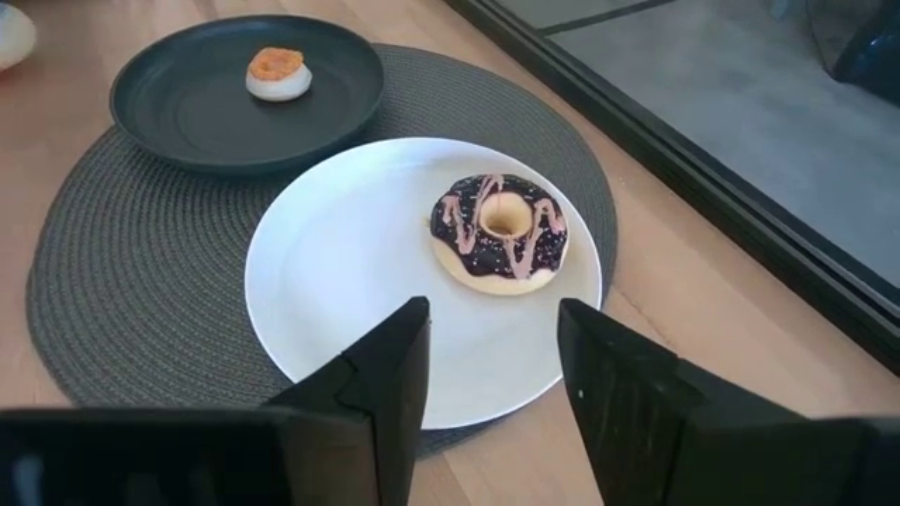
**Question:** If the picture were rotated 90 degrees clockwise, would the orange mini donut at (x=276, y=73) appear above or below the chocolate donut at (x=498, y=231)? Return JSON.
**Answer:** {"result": "above"}

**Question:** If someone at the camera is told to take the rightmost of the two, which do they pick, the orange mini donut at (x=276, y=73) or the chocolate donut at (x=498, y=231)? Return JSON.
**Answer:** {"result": "the chocolate donut"}

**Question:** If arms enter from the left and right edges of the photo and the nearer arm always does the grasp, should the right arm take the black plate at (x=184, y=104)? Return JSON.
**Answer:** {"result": "no"}

